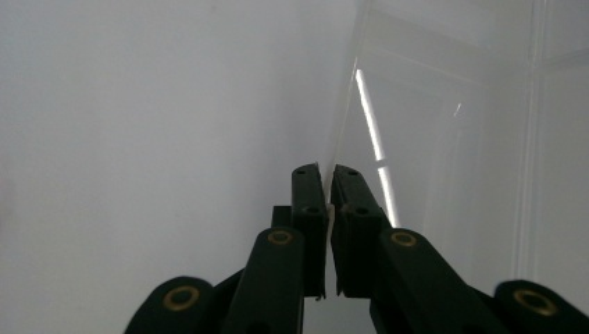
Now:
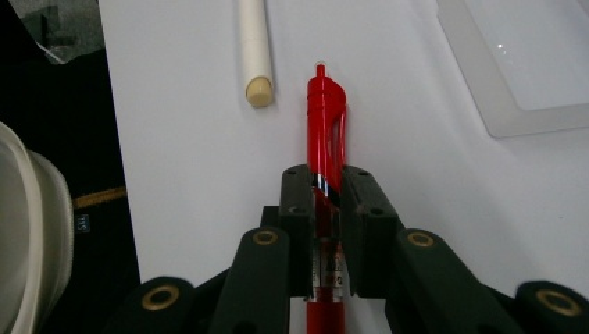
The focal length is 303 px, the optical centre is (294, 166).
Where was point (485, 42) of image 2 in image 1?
[188, 153]
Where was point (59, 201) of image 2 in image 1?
out of view
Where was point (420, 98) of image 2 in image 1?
[87, 214]
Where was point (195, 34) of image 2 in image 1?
out of view
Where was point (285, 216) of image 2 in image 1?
on the gripper
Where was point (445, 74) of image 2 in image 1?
[127, 188]
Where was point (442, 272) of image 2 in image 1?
on the gripper
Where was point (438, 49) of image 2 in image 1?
[133, 154]
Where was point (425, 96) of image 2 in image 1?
[94, 213]
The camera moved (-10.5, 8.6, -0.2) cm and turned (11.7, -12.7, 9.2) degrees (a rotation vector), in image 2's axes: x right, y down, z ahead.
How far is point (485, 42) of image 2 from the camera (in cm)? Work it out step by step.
In image 1: (188, 153)
Lens distortion: small
With the camera's turn undone = (188, 153) rotated by (-11.7, 12.7, -9.2) degrees = (262, 226)
Shift in x = 262 - 485 = -223 px
Pixels from centre = 262 - 294 = -32 px
Depth = (focal length · move right - pixels from centre · move ahead) / shift = (303 · (-10.5) - (-32) · (-0.2)) / (-223) = (-3181.5 - 6.4) / (-223) = -3187.9 / (-223) = 14.3 cm
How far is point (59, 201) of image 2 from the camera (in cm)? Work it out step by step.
In image 1: out of view, so can't triangulate
Depth ≈ 23.3 cm
